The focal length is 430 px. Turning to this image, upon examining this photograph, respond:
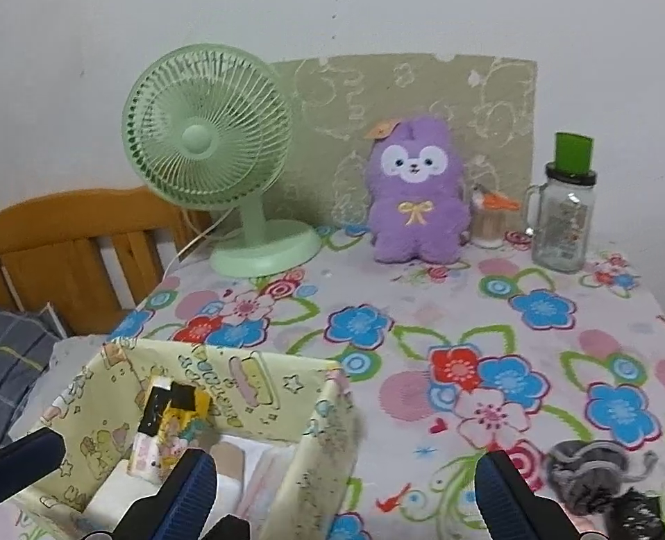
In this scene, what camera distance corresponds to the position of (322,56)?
608mm

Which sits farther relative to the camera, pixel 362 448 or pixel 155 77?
pixel 155 77

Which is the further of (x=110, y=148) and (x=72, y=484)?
(x=110, y=148)

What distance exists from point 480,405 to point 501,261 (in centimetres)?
28.4

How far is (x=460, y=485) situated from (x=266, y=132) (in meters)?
0.412

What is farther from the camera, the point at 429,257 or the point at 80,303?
the point at 80,303

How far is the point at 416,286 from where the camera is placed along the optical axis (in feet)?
1.719

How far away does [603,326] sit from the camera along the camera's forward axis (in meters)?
0.415

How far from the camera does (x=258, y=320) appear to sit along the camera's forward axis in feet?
1.616

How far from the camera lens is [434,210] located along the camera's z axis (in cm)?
55.4

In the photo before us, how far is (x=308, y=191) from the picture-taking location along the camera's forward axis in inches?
28.32

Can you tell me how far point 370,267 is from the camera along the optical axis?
582 mm

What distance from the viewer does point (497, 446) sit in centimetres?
29.7

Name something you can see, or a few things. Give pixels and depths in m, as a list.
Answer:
- grey scrunchie [591,474]: 0.218 m

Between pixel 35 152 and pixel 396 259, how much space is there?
2.674ft

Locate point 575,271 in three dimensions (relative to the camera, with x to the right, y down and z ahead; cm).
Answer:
(33.2, -1.0, 52.3)

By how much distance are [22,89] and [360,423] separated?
0.962 meters

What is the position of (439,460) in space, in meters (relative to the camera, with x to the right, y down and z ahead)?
(0.081, 0.143, 0.294)
